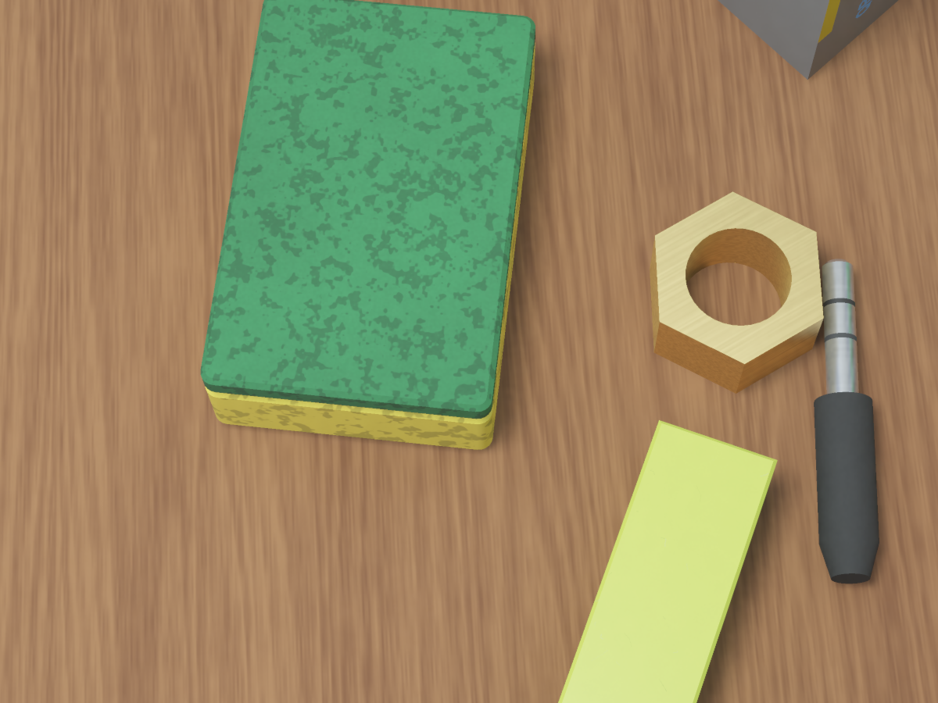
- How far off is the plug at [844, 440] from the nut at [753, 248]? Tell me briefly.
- Estimated: 4.5 cm.
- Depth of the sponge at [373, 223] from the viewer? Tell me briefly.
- 41.9 cm or so.
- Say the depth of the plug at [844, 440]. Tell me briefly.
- I'd say 41.5 cm.
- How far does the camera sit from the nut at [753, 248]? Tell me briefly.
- 43.3 cm or so.
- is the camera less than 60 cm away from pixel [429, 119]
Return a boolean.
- true
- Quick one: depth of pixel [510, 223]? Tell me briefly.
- Roughly 41.9 cm from the viewpoint.
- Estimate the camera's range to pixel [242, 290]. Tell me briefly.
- Pixel [242, 290] sits about 41.4 cm away.
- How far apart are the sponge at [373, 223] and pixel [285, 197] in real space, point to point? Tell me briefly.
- approx 1.8 cm
